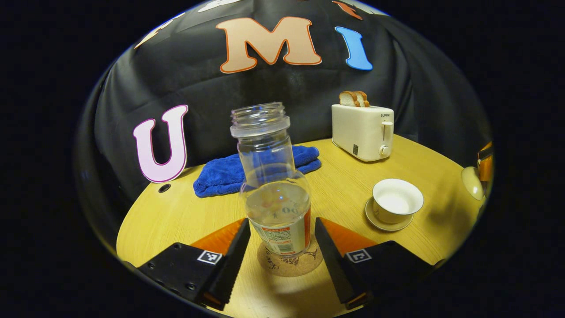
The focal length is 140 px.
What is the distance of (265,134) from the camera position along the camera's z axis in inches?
3.06

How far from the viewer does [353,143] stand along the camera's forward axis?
1.158 feet

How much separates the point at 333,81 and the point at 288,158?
0.502 m

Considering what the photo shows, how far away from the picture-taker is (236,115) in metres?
0.078

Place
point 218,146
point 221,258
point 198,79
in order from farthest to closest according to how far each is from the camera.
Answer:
point 218,146
point 198,79
point 221,258

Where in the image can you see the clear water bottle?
[274,194]

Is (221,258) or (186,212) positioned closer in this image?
(221,258)

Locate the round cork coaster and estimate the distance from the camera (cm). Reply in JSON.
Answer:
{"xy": [289, 263], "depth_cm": 12.3}

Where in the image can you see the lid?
[471,182]

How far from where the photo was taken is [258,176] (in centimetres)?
9.2

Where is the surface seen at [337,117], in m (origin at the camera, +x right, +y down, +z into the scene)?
(0.175, -0.156, 0.405)

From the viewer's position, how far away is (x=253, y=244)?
171mm

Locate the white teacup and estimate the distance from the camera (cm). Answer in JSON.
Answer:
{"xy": [397, 204], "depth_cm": 15.8}

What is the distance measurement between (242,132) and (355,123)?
13.39 inches

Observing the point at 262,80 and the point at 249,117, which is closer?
the point at 249,117

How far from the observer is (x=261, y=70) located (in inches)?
14.07

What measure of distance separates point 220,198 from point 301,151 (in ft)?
0.742

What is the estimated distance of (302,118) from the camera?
488mm

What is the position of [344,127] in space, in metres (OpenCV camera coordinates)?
(0.183, -0.113, 0.383)

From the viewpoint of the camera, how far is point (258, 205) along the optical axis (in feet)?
0.316

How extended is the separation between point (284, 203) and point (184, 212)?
27.9 centimetres
